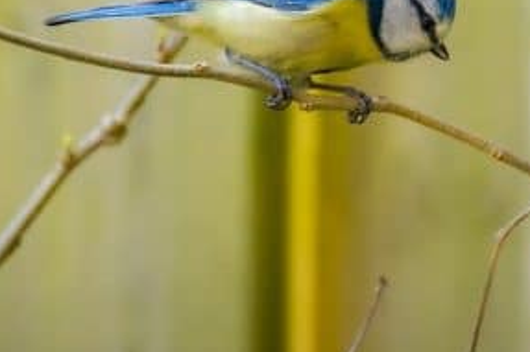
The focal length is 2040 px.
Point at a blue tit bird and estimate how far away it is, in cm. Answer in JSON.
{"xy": [303, 17], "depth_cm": 63.2}
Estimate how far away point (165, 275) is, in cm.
76.6
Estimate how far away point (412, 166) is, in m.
0.750
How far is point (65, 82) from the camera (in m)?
0.769
